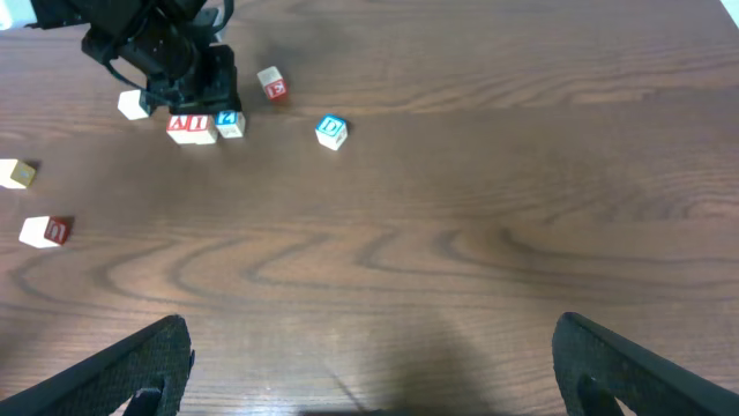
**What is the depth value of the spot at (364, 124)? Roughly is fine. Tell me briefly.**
Depth: 21 inches.

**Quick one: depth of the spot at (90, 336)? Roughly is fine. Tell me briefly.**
Looks like 17 inches.

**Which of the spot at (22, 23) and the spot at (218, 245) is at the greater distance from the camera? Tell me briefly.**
The spot at (218, 245) lies farther out.

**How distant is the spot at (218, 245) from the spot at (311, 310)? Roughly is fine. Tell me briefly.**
Best guess: 6 inches.

